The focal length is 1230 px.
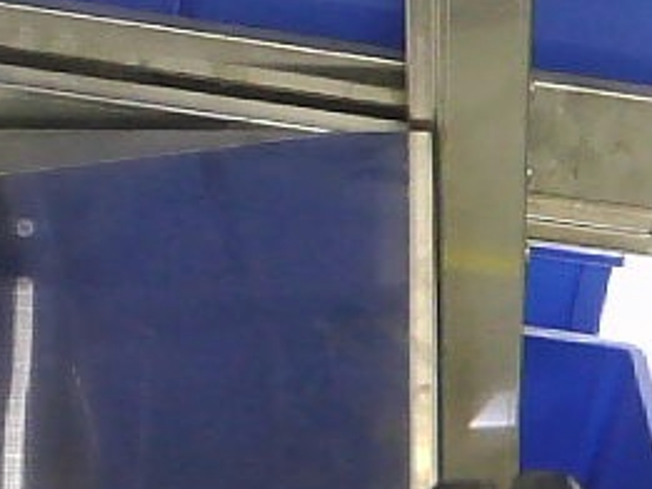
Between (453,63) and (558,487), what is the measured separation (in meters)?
0.54

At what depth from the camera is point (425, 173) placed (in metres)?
0.60

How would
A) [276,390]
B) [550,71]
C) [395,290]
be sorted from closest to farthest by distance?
[276,390] < [395,290] < [550,71]

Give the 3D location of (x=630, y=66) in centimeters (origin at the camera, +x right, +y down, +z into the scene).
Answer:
(18.3, -10.8, 73.1)

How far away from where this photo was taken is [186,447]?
1.319 ft

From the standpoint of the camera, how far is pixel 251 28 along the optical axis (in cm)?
70.9

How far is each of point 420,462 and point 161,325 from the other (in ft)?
0.43

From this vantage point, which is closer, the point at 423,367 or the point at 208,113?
the point at 423,367

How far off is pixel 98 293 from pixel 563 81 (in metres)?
0.33

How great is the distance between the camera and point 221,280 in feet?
1.66

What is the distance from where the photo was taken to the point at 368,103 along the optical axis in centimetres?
68.9

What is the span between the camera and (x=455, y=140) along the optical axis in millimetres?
653

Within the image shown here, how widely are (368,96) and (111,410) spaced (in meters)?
0.31

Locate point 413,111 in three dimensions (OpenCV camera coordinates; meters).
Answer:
(0.046, -0.071, 0.655)

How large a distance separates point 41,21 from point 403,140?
0.21 meters

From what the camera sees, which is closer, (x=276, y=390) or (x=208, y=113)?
(x=276, y=390)

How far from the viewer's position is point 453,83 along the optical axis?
0.64m

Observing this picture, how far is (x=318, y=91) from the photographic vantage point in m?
0.69

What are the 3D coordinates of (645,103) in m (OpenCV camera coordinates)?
(0.183, -0.082, 0.695)

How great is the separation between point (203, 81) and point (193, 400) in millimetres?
317

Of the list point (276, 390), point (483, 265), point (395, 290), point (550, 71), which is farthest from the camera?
point (550, 71)

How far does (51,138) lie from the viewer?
0.66m

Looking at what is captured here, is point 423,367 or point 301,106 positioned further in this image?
point 301,106
